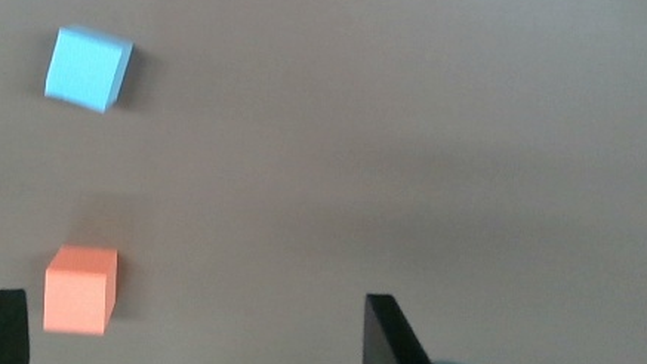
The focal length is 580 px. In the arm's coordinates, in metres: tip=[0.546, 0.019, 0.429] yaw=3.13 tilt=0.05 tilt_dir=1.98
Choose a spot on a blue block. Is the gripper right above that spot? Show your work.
Blue block: pixel (88, 67)
Spot straight below the gripper: (216, 89)
Error right in the image ~ -0.115 m
Error up in the image ~ 0.031 m
Image right, in the arm's axes = (cos(yaw), sin(yaw)) = (cos(3.13), sin(3.13)) = (-1.000, 0.012)
Image up, in the arm's axes = (-sin(yaw), cos(yaw)) = (-0.012, -1.000)
Move = error right * image right + error up * image up = -0.115 * (-1.000, 0.012) + 0.031 * (-0.012, -1.000) = (0.115, -0.032) m
Goal = tip + move = (0.546, 0.019) + (0.115, -0.032) = (0.661, -0.013) m
Length of the move = sqrt(0.115**2 + (-0.032)**2) = 0.119 m
Lined up (within 0.02 m)? 0.119 >= 0.02, so no
